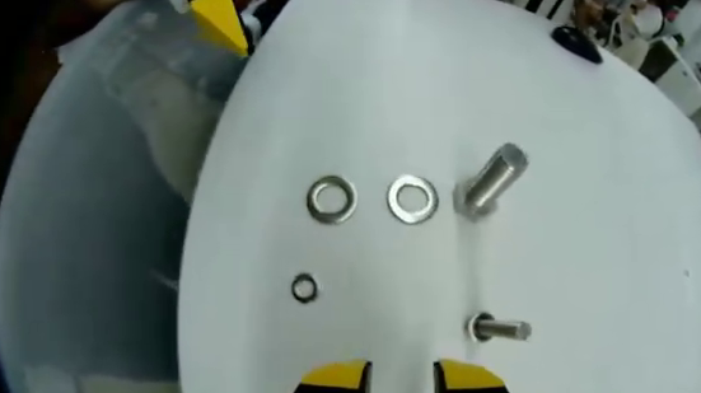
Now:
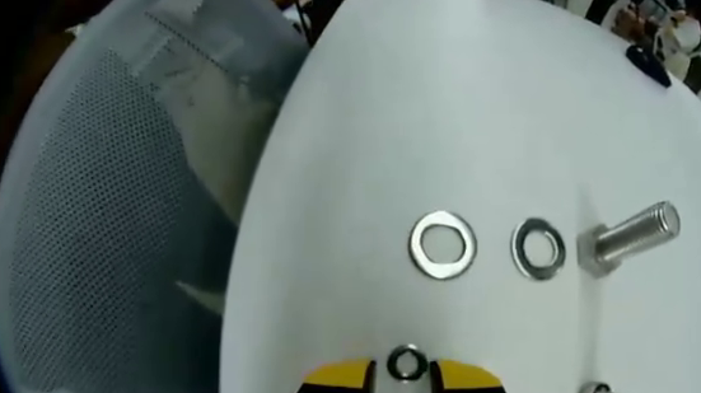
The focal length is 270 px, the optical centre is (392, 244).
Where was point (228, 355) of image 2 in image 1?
[183, 300]
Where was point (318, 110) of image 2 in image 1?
[248, 110]
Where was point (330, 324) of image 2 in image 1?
[251, 266]
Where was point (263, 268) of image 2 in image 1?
[207, 231]
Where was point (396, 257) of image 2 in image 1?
[296, 212]
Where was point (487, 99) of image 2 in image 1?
[381, 86]
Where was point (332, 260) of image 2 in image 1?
[253, 219]
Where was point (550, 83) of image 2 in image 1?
[448, 65]
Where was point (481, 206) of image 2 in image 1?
[363, 170]
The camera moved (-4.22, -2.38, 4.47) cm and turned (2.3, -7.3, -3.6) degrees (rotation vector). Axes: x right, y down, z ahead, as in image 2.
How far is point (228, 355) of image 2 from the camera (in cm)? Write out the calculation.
In image 1: (183, 300)
Lens distortion: too large to triangulate
Depth: about 12.1 cm
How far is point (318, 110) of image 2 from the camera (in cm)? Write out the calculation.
In image 1: (248, 110)
Lens distortion: too large to triangulate
Depth: about 16.3 cm
